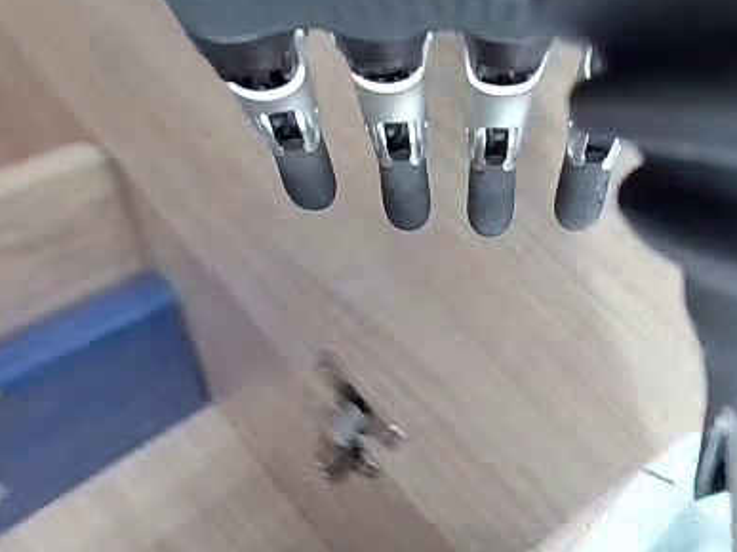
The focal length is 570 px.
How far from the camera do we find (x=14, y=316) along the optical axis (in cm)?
46.9

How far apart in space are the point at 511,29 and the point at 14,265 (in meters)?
0.457

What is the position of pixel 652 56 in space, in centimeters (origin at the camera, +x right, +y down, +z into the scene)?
(2.7, -2.1, 5.3)

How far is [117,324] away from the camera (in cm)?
48.1

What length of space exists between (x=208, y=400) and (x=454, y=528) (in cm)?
37.8

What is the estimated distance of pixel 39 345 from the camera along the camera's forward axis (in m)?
0.466

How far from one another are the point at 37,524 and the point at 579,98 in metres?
0.653

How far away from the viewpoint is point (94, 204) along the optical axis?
1.456 ft

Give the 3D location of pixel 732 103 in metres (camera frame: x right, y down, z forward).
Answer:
(0.031, -0.015, 0.047)

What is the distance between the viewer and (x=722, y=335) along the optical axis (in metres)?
0.070

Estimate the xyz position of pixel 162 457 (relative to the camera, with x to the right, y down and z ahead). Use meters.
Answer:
(-0.201, 0.183, 0.611)

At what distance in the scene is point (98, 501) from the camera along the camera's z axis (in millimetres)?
585

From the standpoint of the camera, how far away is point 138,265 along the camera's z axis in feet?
1.641

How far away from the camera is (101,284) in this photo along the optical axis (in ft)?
1.620

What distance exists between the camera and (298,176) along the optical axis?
0.165 m
